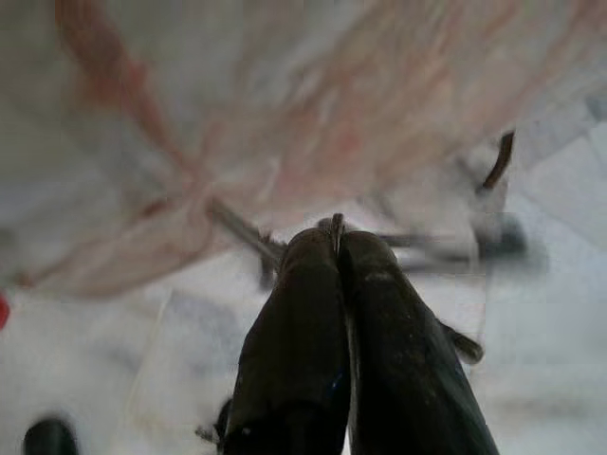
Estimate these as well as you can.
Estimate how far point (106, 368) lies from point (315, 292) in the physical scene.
681 mm
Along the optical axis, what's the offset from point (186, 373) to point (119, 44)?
-505 mm
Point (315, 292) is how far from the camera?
63 mm
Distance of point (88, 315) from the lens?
633 mm
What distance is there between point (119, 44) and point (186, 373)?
608 mm
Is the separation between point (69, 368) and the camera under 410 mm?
no
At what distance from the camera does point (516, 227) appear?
766 mm
